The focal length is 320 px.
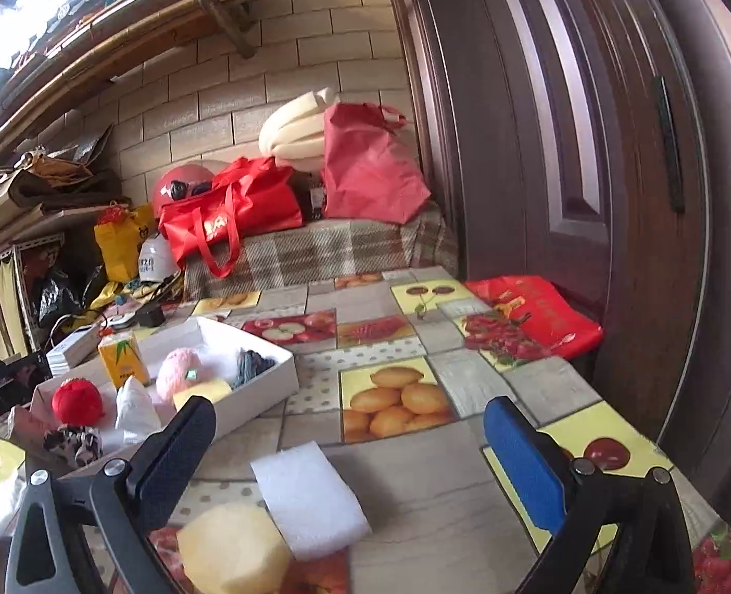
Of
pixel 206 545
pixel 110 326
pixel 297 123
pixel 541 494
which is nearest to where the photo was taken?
pixel 541 494

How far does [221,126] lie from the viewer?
3.241ft

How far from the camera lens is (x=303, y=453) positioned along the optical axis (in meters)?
0.209

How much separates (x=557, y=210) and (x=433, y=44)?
1.800ft

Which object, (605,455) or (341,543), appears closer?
(341,543)

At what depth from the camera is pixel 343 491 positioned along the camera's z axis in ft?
0.563

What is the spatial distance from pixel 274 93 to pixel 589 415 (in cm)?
124.7

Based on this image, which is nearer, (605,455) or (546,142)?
(605,455)

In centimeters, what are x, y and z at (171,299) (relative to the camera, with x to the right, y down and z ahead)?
(-59.6, 0.3, 85.9)

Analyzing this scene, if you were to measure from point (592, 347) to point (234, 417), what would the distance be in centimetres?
59.8

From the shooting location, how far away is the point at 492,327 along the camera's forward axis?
1.300 ft

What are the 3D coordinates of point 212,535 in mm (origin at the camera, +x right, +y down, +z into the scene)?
(-85, 136, 130)

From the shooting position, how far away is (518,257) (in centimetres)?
79.0

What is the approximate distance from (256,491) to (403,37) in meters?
1.173

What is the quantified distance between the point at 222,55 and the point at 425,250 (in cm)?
109.4

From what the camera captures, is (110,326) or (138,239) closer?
(110,326)

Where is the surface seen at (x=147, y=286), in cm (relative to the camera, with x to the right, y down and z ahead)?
(-70.3, -4.0, 86.8)

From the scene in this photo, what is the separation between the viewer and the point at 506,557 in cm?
12.0

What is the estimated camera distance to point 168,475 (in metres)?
0.067

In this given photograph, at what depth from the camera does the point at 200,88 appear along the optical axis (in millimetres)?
931

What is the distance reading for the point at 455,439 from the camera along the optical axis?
0.744 ft

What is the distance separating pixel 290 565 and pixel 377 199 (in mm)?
713

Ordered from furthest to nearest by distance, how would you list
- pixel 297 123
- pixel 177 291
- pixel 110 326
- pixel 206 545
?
1. pixel 177 291
2. pixel 297 123
3. pixel 110 326
4. pixel 206 545
